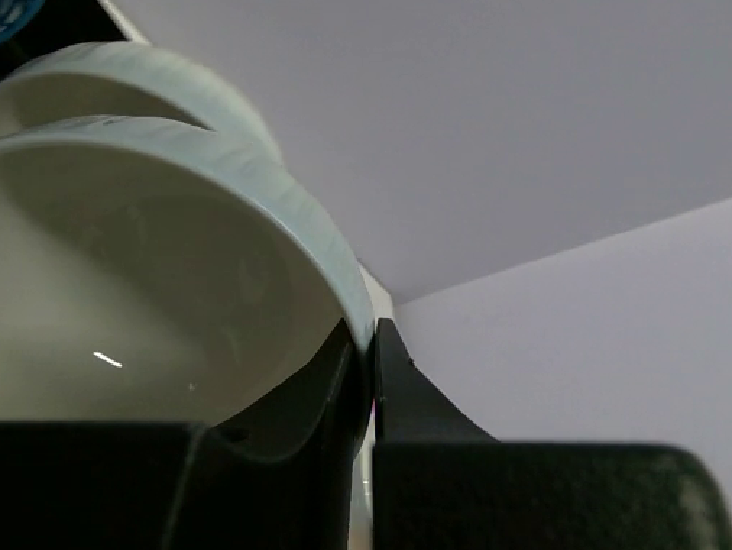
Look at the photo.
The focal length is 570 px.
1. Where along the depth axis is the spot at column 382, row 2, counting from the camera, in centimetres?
~45.3cm.
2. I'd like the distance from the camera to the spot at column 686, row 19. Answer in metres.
~0.496m.
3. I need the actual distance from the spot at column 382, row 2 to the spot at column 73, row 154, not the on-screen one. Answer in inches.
~15.1in.
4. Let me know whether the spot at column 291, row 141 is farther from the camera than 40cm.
Yes.
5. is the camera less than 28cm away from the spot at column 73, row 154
Yes.
